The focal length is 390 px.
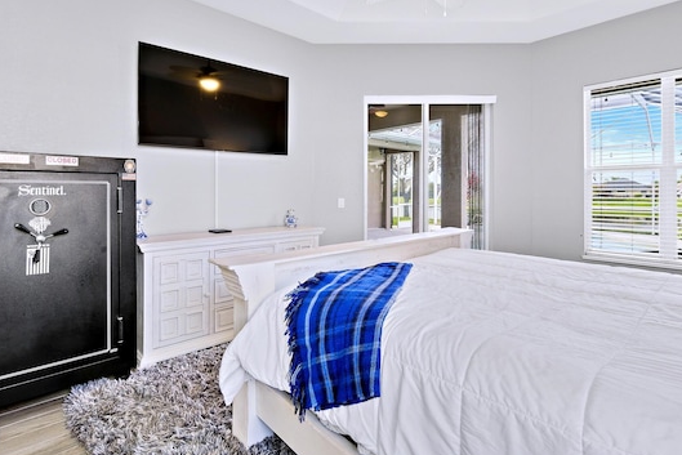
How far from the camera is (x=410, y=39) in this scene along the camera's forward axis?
389cm

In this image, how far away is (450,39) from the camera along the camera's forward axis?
3898 mm

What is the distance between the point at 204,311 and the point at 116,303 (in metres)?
0.67

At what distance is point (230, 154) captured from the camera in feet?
11.4

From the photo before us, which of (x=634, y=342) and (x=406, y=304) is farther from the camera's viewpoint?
(x=406, y=304)

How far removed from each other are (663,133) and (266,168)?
11.5 ft

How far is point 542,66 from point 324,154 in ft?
7.91

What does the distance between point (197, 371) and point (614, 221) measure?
12.3ft

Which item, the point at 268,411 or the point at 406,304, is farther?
the point at 268,411

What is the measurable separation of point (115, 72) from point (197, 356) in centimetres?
214

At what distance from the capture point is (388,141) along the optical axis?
4.29 m

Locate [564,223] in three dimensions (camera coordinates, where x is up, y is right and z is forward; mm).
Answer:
(45, 2205, 3878)

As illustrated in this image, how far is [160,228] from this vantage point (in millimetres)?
3043

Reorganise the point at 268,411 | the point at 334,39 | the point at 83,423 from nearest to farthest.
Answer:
the point at 268,411 → the point at 83,423 → the point at 334,39

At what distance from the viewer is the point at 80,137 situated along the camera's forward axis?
264 cm

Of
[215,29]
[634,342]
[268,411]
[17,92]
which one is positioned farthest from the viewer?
[215,29]

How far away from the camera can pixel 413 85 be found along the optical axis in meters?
4.09

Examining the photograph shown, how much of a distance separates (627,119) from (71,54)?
4.51m

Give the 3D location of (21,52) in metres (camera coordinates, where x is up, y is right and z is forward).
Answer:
(1.10, -2.01, 2.37)

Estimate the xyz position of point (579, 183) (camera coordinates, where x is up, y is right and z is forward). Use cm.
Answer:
(43, 230, 376)

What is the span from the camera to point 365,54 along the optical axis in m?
4.05

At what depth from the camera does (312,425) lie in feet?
4.77
